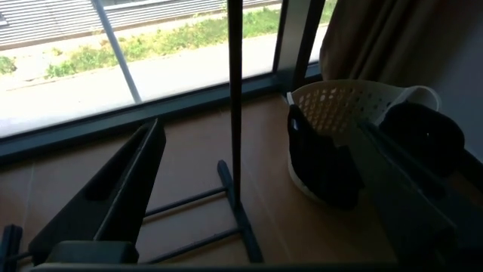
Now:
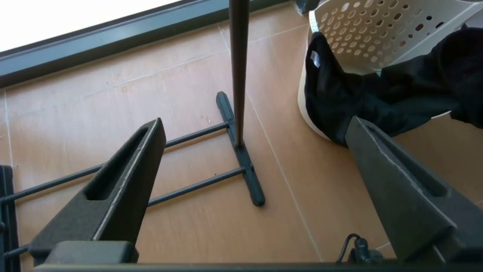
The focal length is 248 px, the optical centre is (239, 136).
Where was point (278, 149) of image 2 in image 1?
[274, 212]
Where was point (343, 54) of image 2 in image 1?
[322, 129]
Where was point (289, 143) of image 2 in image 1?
[283, 206]
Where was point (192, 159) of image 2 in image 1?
[194, 221]
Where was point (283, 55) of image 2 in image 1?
[273, 133]
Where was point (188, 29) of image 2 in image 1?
[194, 112]
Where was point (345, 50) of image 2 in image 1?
[323, 126]
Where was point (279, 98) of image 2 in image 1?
[272, 167]
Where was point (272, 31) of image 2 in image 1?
[264, 115]
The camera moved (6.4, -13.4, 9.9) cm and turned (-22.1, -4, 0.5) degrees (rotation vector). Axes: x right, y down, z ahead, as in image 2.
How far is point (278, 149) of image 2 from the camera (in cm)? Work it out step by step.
In image 1: (274, 212)
Lens distortion: small
Without the rotation = (274, 212) rotated by (22.1, 4, -0.5) degrees = (291, 114)
Disparity in y = 114 − 149 = -35 px
Pixels from centre = 114 − 136 = -22 px
Depth = (focal length × move down − pixels from centre × move ahead) ÷ disparity = (248 × (-13.4) − (-22) × 9.9) ÷ (-35) = (-3323.2 − (-217.8)) ÷ (-35) = -3105.4 ÷ (-35) = 88.7 cm
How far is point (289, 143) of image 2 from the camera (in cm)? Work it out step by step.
In image 1: (283, 206)
Lens distortion: small
Without the rotation = (283, 206) rotated by (22.1, 4, -0.5) degrees = (300, 108)
Disparity in y = 108 − 143 = -35 px
Pixels from centre = 108 − 136 = -28 px
Depth = (focal length × move down − pixels from centre × move ahead) ÷ disparity = (248 × (-13.4) − (-28) × 9.9) ÷ (-35) = (-3323.2 − (-277.2)) ÷ (-35) = -3046 ÷ (-35) = 87.0 cm
